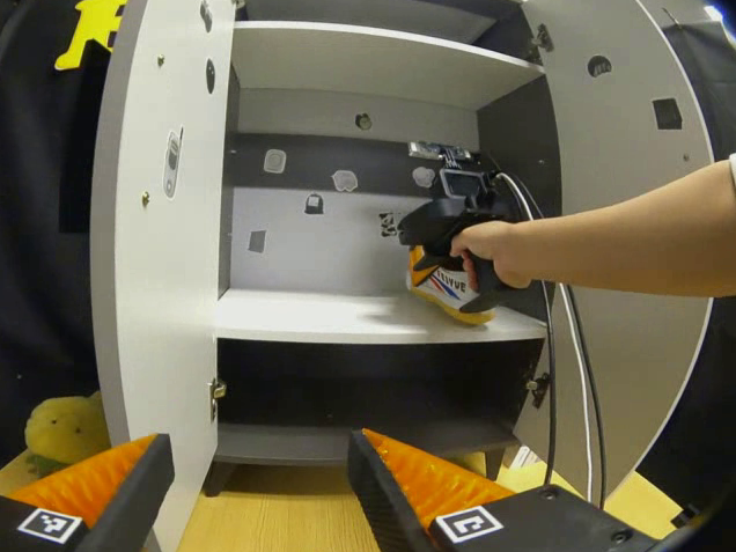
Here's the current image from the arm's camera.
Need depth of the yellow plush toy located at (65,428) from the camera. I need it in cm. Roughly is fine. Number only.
38
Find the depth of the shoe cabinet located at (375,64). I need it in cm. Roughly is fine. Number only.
51
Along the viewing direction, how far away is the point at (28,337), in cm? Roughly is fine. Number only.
61
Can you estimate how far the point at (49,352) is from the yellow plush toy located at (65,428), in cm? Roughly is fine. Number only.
43
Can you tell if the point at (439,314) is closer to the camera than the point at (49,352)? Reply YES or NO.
YES.
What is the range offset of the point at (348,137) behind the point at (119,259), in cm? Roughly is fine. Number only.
51
